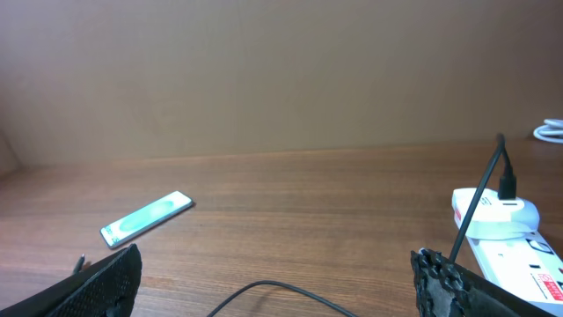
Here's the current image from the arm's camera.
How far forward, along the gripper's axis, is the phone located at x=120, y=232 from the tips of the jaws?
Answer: 289 millimetres.
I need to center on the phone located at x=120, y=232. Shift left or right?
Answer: Left.
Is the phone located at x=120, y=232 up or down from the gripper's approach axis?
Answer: Down.
